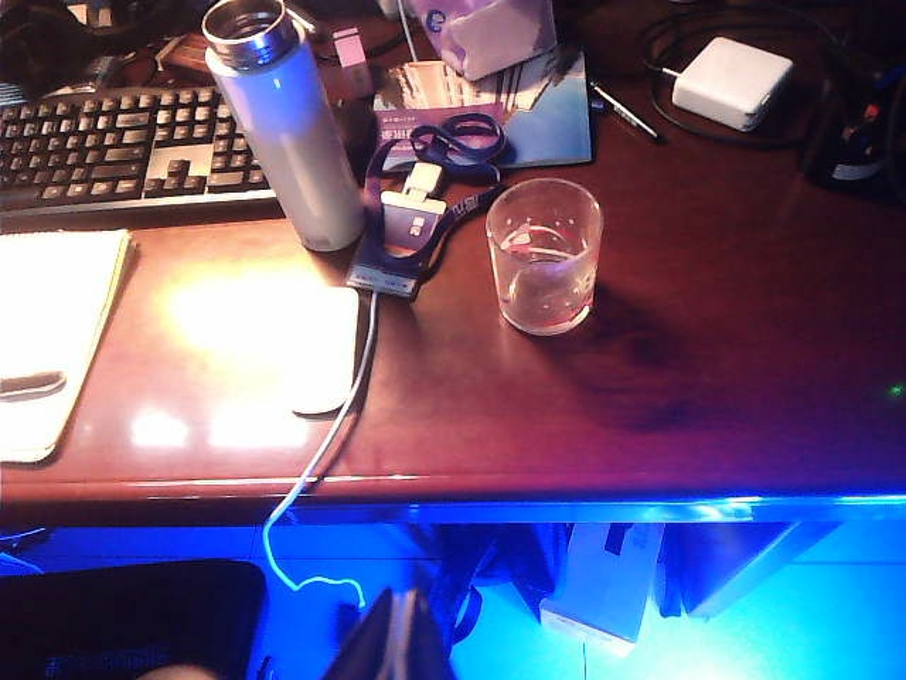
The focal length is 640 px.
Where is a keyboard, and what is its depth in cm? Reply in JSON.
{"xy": [121, 146], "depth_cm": 62.0}
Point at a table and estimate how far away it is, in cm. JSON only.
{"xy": [680, 384], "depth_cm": 46.2}
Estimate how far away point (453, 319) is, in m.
0.513
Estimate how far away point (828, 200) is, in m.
0.532
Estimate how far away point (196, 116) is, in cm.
62.3
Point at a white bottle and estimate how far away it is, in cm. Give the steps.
Pixel: (286, 135)
Edges: (245, 135), (331, 110)
Span in pixels = √((331 − 245)² + (135 − 110)²) = 90 px
Physical span ≈ 6.5 cm
Distance = focal length × physical span ÷ span in pixels = 640 × 6.5 ÷ 90 = 46.2 cm
